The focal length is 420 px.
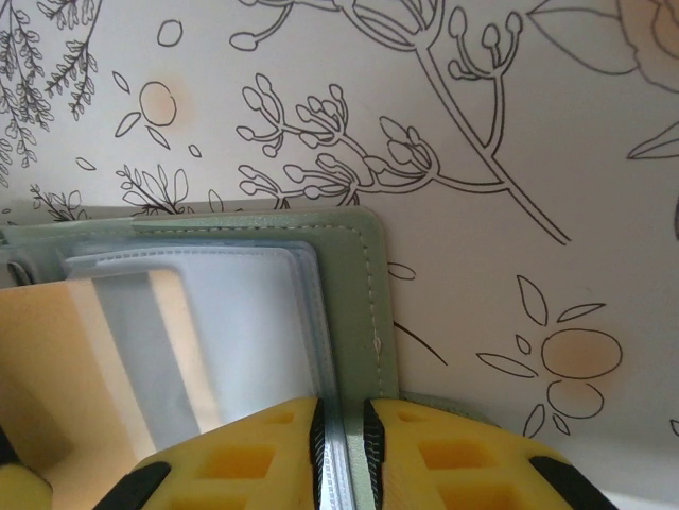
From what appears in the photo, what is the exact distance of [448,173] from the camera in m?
0.070

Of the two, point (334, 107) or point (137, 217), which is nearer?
point (334, 107)

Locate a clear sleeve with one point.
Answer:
[244,319]

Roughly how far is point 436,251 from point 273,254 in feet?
0.103

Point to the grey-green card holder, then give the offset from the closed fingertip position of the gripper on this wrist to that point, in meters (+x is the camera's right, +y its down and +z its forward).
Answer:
(355,276), offset (0.001, -0.031, -0.012)

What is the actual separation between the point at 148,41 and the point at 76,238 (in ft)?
0.167

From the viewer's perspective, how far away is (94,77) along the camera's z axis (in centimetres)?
8.6

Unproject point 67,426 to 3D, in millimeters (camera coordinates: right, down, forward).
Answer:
(-72, 45, 107)

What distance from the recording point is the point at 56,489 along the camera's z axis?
4.35 inches

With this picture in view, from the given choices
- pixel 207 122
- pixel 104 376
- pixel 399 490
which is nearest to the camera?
pixel 399 490

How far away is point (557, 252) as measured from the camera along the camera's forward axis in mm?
68

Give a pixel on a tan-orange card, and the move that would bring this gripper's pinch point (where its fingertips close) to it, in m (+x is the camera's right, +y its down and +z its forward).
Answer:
(53, 367), offset (-0.073, -0.008, 0.008)

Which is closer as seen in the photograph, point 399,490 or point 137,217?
point 399,490

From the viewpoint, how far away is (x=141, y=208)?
0.096 metres

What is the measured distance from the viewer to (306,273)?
0.269 ft

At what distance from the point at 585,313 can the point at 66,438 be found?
0.126m

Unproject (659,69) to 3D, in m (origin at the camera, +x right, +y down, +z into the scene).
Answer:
(0.043, -0.025, 0.055)

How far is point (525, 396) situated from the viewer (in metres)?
0.081

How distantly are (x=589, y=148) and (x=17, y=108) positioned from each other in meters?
0.121

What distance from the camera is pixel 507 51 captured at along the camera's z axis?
0.060 m
